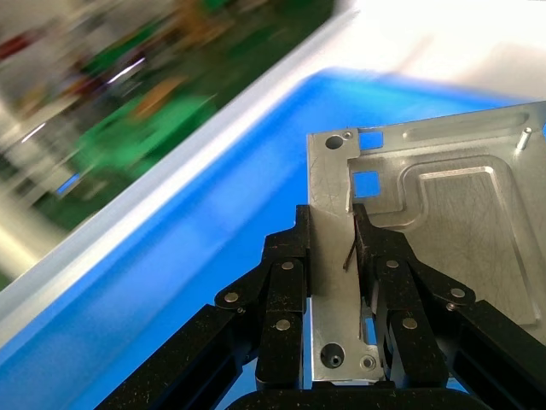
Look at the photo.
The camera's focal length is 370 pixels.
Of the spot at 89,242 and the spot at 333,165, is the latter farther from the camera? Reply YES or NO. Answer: NO
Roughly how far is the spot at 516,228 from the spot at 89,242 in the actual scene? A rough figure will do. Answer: 30 cm
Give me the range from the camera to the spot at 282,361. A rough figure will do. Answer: 8 cm
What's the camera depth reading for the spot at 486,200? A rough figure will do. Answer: 17 cm
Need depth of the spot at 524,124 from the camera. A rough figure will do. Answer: 17 cm
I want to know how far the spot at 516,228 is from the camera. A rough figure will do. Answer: 16 cm
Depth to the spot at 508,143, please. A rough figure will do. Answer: 18 cm
